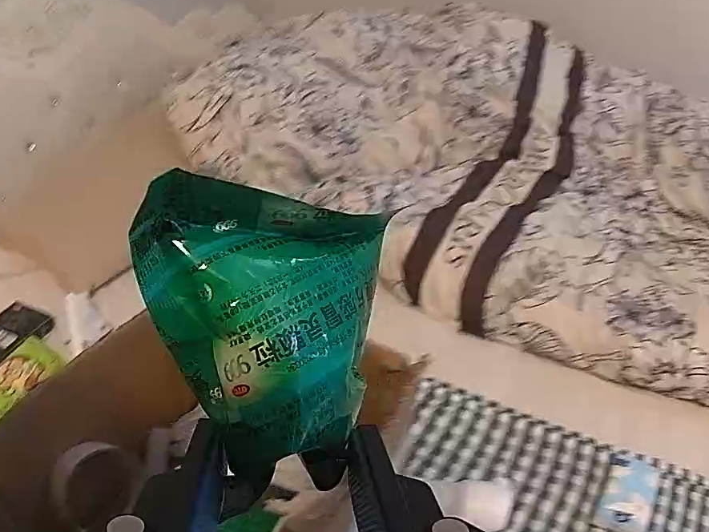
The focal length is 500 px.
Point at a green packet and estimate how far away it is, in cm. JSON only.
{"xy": [258, 285], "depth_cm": 8.7}
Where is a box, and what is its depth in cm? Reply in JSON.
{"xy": [125, 368], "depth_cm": 38.9}
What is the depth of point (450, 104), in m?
0.744
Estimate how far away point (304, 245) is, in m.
0.092
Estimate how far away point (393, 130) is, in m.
0.788
